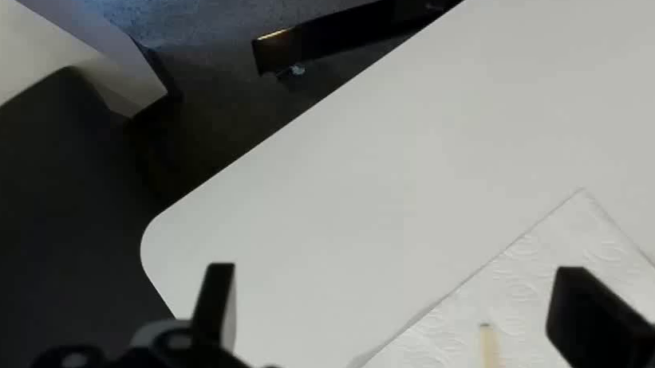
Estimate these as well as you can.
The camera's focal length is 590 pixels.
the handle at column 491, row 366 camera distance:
53.3 cm
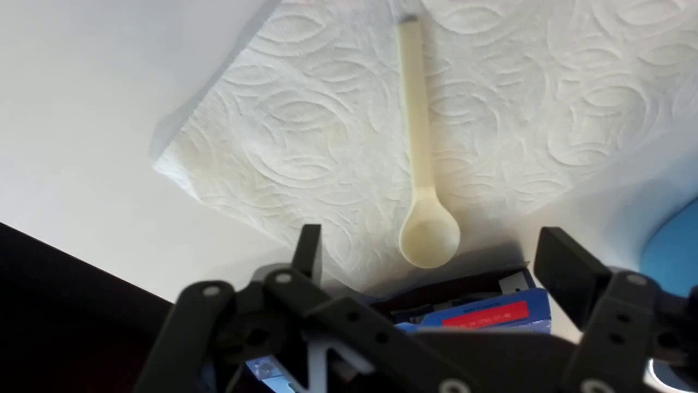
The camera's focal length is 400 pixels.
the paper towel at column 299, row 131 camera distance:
19.1 cm
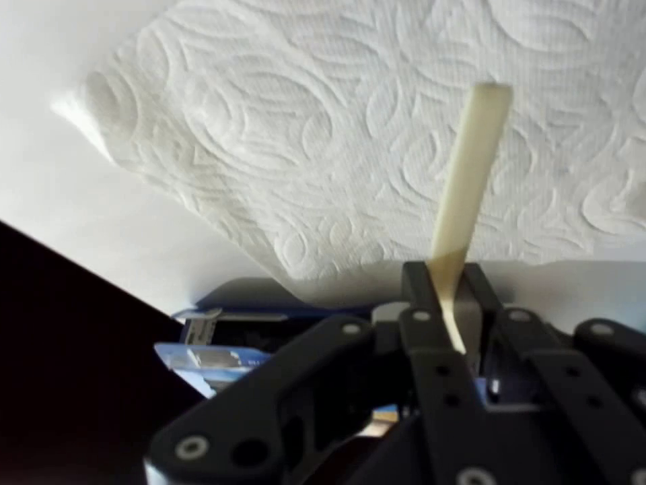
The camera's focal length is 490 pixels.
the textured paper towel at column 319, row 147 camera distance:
18.0 cm
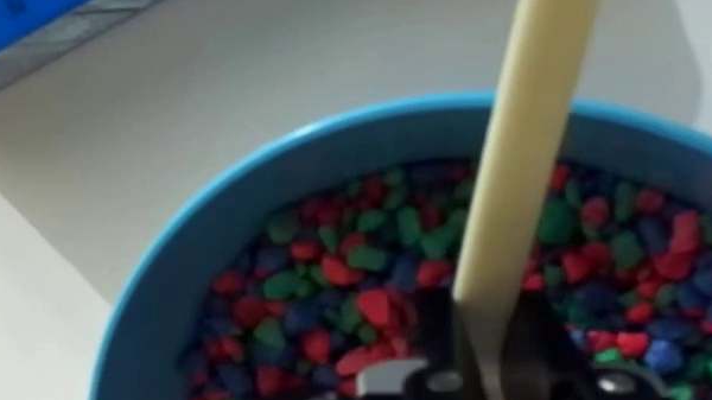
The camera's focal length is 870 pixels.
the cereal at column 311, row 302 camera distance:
19.7 cm
